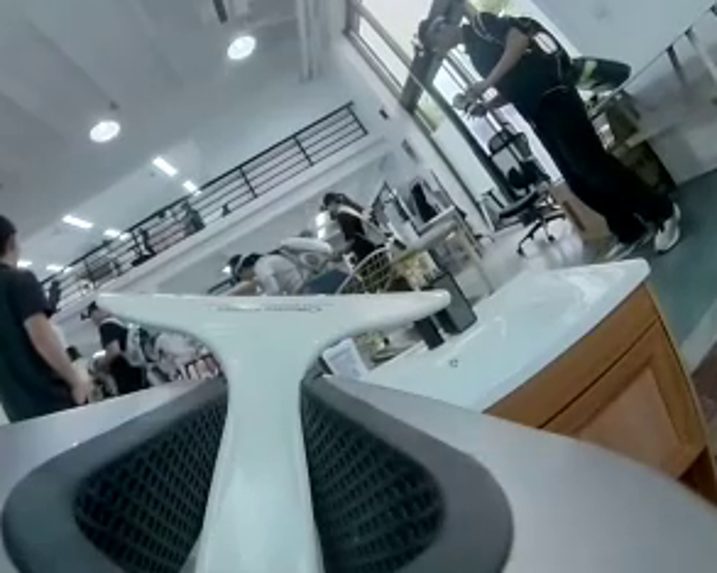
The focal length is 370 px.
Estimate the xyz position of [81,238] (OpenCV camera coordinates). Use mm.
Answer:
(-5371, -689, 5925)

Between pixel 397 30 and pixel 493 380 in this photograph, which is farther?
pixel 397 30

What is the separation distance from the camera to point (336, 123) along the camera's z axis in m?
6.279

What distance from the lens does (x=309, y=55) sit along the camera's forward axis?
5.760m

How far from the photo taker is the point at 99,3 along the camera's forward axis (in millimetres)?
3104

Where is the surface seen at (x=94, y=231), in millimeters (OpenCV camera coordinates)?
(-5089, -850, 5947)

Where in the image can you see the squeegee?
(263, 410)

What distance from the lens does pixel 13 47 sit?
284.2 cm

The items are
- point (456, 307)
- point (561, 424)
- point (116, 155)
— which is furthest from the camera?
point (116, 155)

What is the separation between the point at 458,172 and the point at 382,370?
528.2cm

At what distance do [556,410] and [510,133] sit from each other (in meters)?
4.073

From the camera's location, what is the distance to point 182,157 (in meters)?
6.079

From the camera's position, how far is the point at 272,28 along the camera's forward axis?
16.859 feet

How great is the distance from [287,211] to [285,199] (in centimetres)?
22.8

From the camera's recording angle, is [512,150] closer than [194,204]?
Yes

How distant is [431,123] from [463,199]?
4.145 ft

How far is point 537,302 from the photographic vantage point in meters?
0.732

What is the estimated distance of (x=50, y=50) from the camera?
10.670 ft
